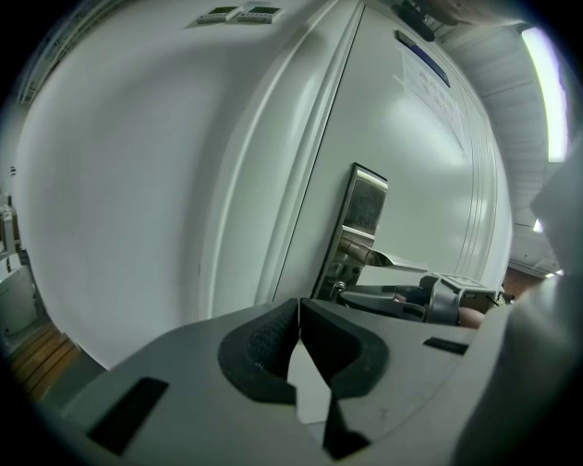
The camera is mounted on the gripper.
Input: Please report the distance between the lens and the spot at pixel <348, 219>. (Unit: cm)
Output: roughly 19.3 cm
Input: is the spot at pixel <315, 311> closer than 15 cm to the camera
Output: yes
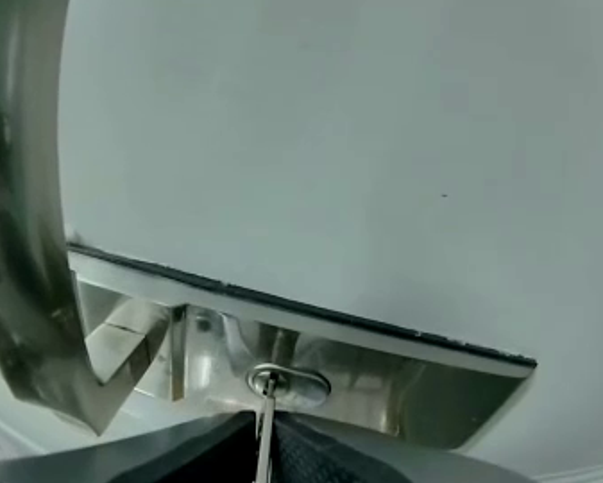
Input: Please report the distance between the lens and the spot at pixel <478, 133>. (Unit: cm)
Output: roughly 8.5 cm
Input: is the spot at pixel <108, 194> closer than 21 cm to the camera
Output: yes
